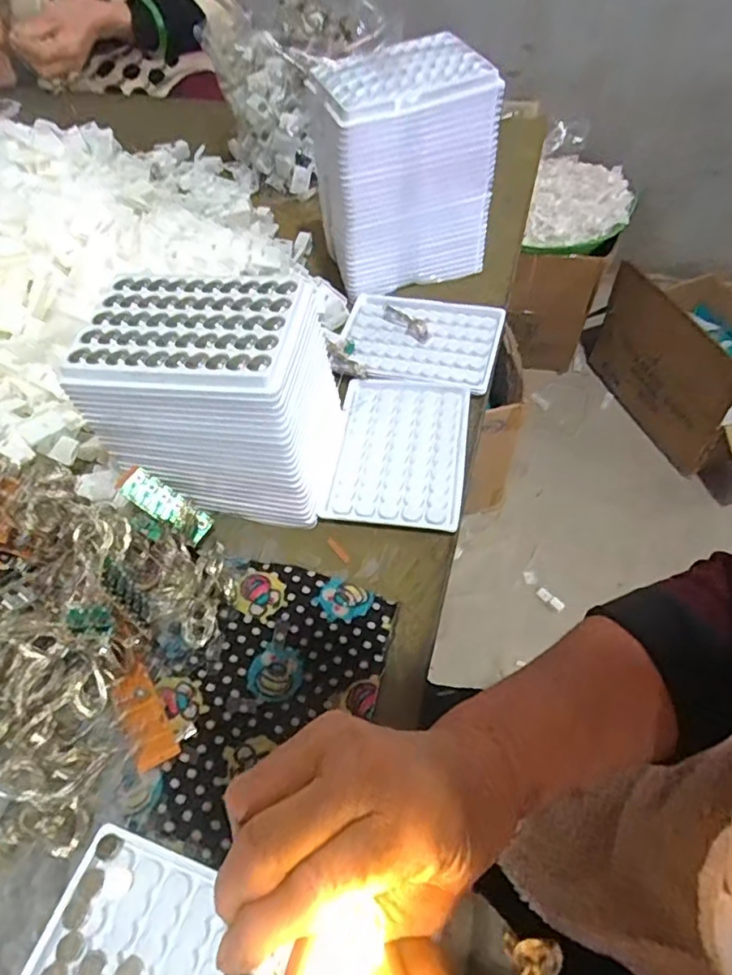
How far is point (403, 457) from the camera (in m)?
0.413
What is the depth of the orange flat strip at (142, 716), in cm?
31.4
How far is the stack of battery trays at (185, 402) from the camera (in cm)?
37.3
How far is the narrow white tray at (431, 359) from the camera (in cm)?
47.8
